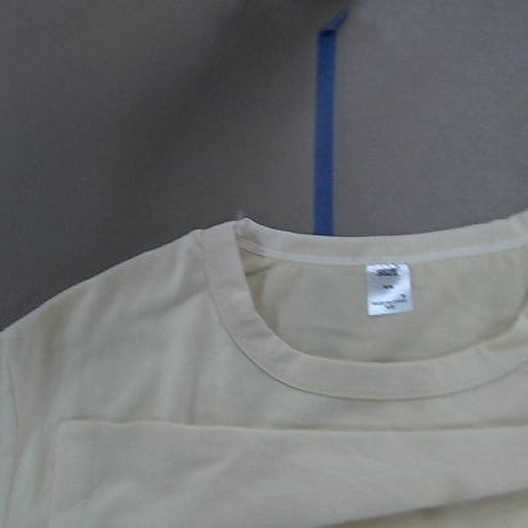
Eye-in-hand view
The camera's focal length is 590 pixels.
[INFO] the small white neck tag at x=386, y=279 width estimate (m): 0.02
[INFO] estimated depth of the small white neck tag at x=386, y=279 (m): 0.29
